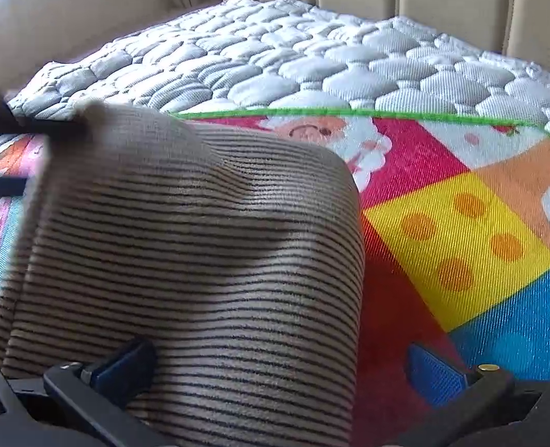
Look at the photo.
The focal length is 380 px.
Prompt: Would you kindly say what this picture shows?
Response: It shows a striped piece of fabric being handled by a gripper above a brightly patterned mat, with a quilted surface behind it.

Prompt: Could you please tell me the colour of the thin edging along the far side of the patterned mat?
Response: The thin edging is bright green.

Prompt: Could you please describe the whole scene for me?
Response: A beige and dark striped cloth item fills much of the left and centre of the view, with dark gripper parts visible at the edges. Beneath it is a colourful mat with red, yellow, orange and blue patches. Behind the mat lies a pale quilted surface, with beige padded-looking panels at the back.

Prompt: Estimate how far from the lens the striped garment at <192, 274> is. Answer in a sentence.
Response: In camera coordinates, the striped garment at <192, 274> has a depth of 5 inches.

